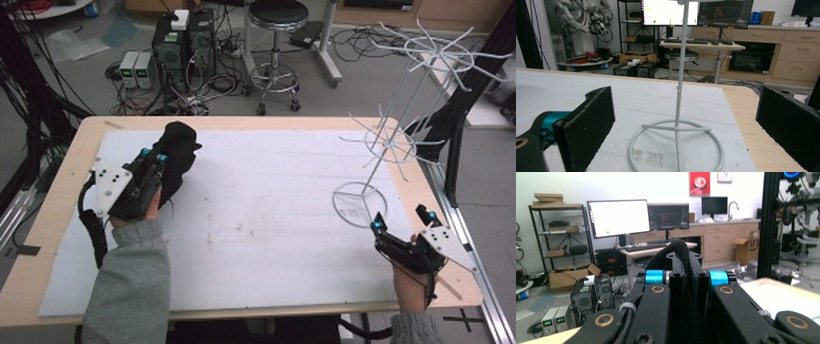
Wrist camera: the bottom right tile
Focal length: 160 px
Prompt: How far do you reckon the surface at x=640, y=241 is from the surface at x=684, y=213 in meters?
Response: It comes to 0.9 m.

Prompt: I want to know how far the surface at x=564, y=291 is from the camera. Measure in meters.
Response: 2.2 m.

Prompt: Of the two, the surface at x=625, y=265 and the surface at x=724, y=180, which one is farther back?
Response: The surface at x=724, y=180 is the farther one.

